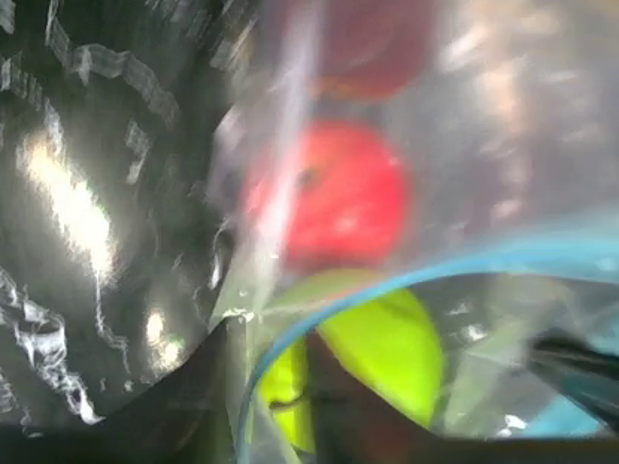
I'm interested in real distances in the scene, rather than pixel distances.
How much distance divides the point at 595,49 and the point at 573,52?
0.013 meters

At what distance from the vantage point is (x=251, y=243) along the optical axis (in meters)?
0.333

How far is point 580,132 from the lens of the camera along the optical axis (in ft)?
1.169

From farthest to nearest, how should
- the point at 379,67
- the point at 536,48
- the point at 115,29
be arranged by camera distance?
the point at 536,48 > the point at 379,67 > the point at 115,29

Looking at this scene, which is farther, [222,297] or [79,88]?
[222,297]

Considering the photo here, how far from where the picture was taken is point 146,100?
300 millimetres

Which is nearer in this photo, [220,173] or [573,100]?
[220,173]

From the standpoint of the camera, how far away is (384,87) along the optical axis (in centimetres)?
31.0

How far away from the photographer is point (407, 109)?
1.036 ft

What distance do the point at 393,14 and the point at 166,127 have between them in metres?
0.133

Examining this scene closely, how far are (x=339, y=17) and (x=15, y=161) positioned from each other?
0.183 m

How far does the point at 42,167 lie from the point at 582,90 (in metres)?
0.306

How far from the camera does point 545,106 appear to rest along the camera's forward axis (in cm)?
34.8

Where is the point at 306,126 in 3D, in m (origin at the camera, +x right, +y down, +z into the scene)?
(-0.002, -0.054, 0.300)

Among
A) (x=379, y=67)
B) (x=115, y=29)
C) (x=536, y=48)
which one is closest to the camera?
(x=115, y=29)

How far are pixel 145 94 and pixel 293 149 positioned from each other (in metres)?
0.082

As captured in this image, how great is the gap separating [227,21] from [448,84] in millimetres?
124

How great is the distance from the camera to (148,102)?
0.986 ft

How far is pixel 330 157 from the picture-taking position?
0.979 feet

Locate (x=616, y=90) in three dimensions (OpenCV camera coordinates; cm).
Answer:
(17.9, -8.3, 35.3)

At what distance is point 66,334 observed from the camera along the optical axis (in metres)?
0.328

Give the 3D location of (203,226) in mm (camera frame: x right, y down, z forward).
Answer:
(-60, -3, 327)

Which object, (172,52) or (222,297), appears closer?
(172,52)
